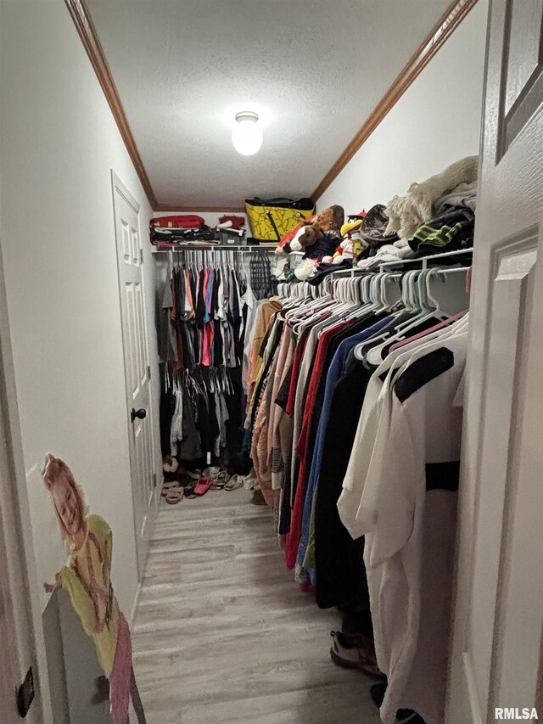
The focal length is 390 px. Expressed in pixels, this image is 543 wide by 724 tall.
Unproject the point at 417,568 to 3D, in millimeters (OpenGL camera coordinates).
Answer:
(320, -453, -866)

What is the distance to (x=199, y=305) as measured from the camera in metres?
3.18

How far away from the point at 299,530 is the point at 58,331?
3.60 feet

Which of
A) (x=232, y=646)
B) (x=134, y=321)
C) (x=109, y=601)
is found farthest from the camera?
(x=134, y=321)

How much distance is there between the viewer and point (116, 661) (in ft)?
3.33

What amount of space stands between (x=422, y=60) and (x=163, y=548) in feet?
9.13

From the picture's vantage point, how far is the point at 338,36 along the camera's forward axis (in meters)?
1.43

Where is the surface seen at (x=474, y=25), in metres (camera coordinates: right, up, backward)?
(0.64, 1.06, -1.24)

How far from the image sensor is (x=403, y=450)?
84cm

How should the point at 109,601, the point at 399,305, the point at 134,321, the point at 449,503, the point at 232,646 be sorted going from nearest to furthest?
1. the point at 449,503
2. the point at 109,601
3. the point at 399,305
4. the point at 232,646
5. the point at 134,321

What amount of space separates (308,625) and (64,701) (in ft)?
4.05

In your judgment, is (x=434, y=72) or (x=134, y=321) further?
(x=134, y=321)

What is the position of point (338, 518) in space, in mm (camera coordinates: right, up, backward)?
(208, -482, -1218)

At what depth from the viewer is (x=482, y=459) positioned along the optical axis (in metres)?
0.62

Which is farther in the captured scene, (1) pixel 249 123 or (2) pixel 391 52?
(1) pixel 249 123

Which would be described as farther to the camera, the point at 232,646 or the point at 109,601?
the point at 232,646

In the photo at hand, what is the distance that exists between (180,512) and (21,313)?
2.35 m

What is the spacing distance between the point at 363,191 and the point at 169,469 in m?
2.51

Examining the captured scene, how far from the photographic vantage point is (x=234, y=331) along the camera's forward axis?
10.9 ft

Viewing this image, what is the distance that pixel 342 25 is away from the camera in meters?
1.38

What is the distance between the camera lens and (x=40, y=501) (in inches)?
33.9

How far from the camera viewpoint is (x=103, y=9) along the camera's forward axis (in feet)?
4.14

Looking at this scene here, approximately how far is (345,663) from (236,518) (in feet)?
4.20
